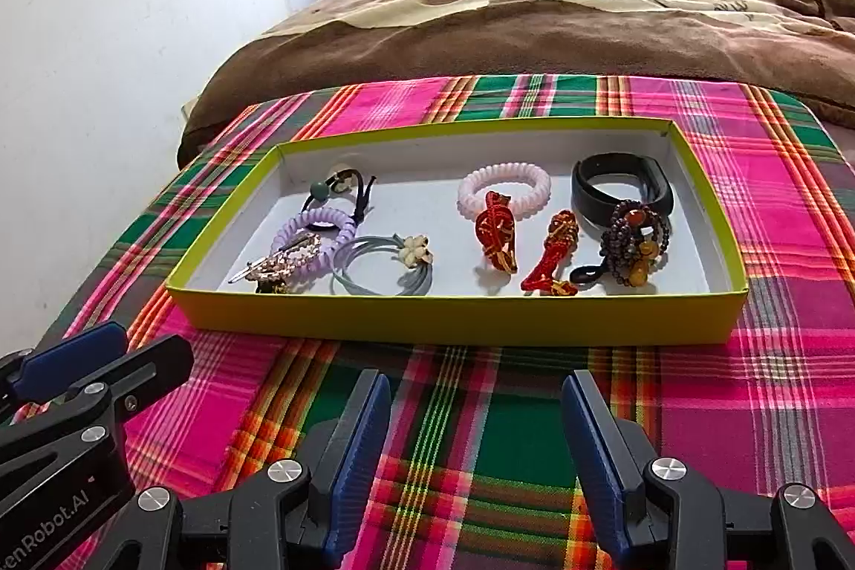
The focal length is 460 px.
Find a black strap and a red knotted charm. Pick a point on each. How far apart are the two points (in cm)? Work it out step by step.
Black strap: pixel (593, 203), depth ≈ 23.3 cm
Red knotted charm: pixel (494, 223), depth ≈ 21.7 cm
Offset in the image plane ≈ 5.5 cm
Depth offset = 23.3 - 21.7 = 1.6 cm
Straight-line distance = √(offset in the image plane² + depth offset²) = √(5.5² + 1.6²) = 5.7 cm
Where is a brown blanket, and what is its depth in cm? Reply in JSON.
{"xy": [725, 18], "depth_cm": 75.2}
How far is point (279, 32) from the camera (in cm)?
85.4
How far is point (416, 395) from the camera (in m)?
0.183
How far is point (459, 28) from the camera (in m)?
0.753
